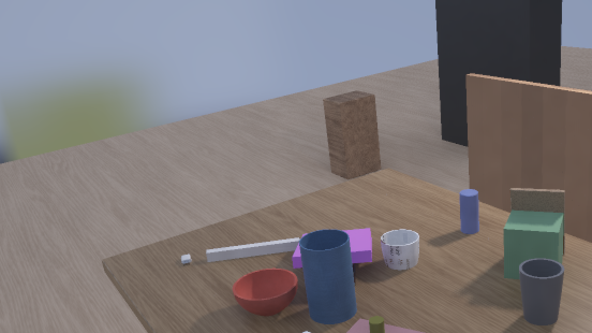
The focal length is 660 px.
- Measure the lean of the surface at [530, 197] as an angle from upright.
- About 16°
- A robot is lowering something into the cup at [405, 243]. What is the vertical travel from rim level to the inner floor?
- About 0.041 meters
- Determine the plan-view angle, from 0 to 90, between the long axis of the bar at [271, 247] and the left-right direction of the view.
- About 2°
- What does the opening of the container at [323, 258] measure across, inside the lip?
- About 0.072 meters
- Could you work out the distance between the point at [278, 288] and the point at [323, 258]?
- About 0.161 meters
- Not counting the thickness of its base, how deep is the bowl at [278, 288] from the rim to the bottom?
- About 0.041 meters
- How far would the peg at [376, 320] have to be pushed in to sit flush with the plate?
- About 0.021 meters
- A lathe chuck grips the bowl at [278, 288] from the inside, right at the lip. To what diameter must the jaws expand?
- About 0.096 meters
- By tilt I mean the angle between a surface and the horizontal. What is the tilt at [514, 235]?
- About 89°
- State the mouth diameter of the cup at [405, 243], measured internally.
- About 0.063 meters
